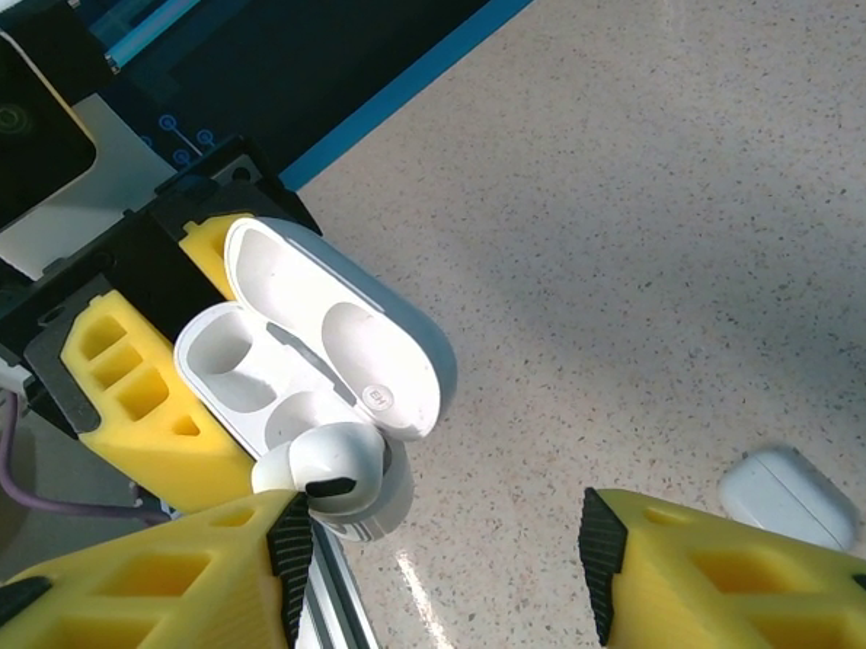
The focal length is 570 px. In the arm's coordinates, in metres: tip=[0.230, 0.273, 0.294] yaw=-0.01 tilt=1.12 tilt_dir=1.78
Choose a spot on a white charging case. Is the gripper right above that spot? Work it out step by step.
White charging case: pixel (315, 347)
Where the gripper would land: (663, 647)
Offset right in the picture ≈ -0.021 m
Offset up in the picture ≈ 0.031 m
Picture right, in the arm's axes = (cos(yaw), sin(yaw)) = (cos(-0.01), sin(-0.01)) = (1.000, -0.010)
Picture up, in the arm's axes = (-sin(yaw), cos(yaw)) = (0.010, 1.000)
Move = offset right × picture right + offset up × picture up = -0.021 × (1.000, -0.010) + 0.031 × (0.010, 1.000) = (-0.021, 0.031) m
New position = tip + move = (0.230, 0.273) + (-0.021, 0.031) = (0.209, 0.304) m
Length of the move = √((-0.021)² + 0.031²) = 0.037 m
Lined up (within 0.02 m)? 0.037 ≥ 0.02, so no
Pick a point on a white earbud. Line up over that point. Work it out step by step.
White earbud: pixel (332, 463)
Where the gripper would land: (663, 647)
Offset right in the picture ≈ -0.014 m
Offset up in the picture ≈ 0.007 m
Picture right, in the arm's axes = (cos(yaw), sin(yaw)) = (cos(-0.01), sin(-0.01)) = (1.000, -0.010)
Picture up, in the arm's axes = (-sin(yaw), cos(yaw)) = (0.010, 1.000)
Move = offset right × picture right + offset up × picture up = -0.014 × (1.000, -0.010) + 0.007 × (0.010, 1.000) = (-0.014, 0.007) m
New position = tip + move = (0.230, 0.273) + (-0.014, 0.007) = (0.216, 0.280) m
Length of the move = √((-0.014)² + 0.007²) = 0.016 m
Lined up before moving (within 0.02 m)? 0.016 < 0.02, so yes
